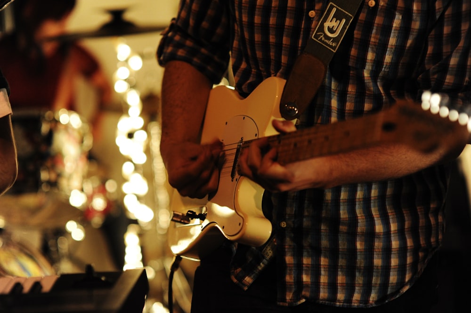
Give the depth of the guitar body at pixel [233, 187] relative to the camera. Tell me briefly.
About 1.34 metres from the camera.
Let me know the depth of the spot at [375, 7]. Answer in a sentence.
It's about 1.30 metres away.
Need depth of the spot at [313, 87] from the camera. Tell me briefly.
1.30 metres, roughly.
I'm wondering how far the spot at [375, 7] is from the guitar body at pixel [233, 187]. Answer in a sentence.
I get 0.41 metres.
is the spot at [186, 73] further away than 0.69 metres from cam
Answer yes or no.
yes
